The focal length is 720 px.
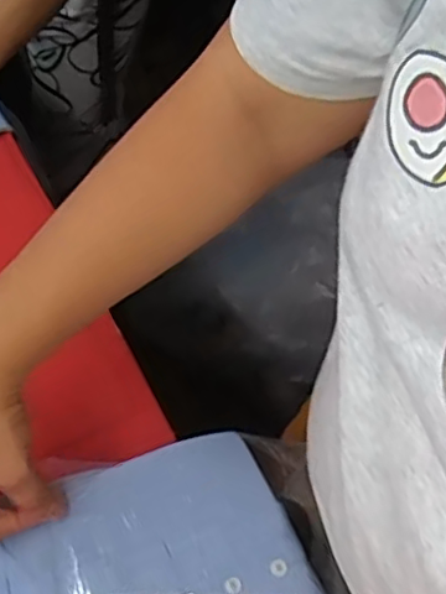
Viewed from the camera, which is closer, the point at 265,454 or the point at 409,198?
the point at 409,198

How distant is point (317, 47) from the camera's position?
1.139 ft

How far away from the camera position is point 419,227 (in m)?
0.271

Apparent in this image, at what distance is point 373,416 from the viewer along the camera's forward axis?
0.361 m

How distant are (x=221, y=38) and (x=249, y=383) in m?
1.057

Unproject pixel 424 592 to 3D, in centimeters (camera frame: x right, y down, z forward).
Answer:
(8.5, 12.7, 33.7)

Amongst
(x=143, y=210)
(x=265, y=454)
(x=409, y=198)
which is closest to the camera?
(x=409, y=198)

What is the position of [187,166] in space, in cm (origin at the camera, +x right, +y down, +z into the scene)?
(-2.1, -7.5, 41.0)

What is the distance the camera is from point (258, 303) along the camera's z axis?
1.179 metres

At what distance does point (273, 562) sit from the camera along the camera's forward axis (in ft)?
1.574

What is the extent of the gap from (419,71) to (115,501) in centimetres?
35.3

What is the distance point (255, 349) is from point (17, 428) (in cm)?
97.4

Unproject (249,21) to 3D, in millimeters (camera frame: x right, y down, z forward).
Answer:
(13, -142, 371)

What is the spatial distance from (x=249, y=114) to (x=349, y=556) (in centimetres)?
24.0

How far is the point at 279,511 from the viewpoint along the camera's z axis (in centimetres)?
50.2

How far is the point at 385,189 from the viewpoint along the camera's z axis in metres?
0.284

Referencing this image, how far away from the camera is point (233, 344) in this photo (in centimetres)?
139.5

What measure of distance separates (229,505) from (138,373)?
0.483 ft

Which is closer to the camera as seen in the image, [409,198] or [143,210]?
[409,198]

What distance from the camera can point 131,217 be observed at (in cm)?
41.7

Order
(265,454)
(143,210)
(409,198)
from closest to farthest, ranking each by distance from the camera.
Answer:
1. (409,198)
2. (143,210)
3. (265,454)
